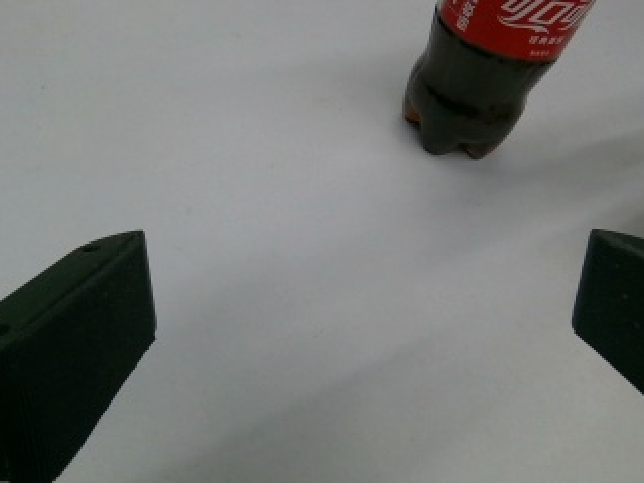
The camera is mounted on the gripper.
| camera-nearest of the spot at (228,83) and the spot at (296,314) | the spot at (296,314) |
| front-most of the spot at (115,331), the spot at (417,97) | the spot at (115,331) |
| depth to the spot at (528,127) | 26.5 cm |
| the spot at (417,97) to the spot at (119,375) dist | 19.4 cm |
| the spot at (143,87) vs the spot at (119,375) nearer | the spot at (119,375) |
